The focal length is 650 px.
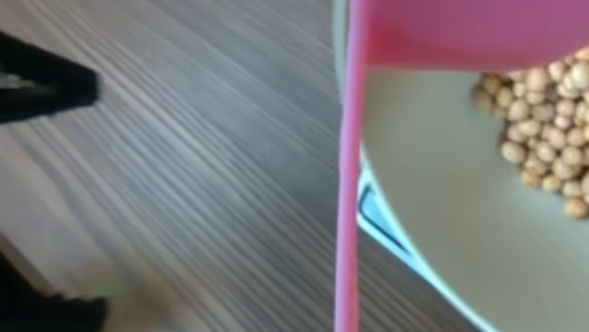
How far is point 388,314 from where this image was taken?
0.311 m

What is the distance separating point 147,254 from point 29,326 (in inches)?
9.28

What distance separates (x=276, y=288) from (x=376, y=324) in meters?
0.064

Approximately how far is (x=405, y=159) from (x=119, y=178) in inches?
10.76

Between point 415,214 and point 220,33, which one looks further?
point 220,33

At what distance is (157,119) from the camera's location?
1.251 ft

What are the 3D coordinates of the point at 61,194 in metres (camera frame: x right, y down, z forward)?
(-0.159, 0.020, 0.461)

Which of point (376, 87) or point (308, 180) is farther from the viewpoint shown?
point (308, 180)

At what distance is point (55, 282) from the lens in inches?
19.48

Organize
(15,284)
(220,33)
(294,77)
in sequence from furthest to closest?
1. (15,284)
2. (220,33)
3. (294,77)

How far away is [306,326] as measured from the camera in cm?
34.6

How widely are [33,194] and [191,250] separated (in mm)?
160

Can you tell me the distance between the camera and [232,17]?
0.331m

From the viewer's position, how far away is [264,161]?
13.33 inches

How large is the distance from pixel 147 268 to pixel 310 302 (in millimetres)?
129

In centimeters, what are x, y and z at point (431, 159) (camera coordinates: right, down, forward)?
(4.0, -0.2, 18.7)

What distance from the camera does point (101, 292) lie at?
460mm

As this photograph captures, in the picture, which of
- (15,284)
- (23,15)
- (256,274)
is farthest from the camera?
(15,284)

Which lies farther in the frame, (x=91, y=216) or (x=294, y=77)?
(x=91, y=216)

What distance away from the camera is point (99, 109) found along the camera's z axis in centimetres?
41.4

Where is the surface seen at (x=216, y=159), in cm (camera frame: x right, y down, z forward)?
(-4.2, -0.3, 35.9)

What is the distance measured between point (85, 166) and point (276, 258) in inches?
6.34

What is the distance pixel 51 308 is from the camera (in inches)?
7.29
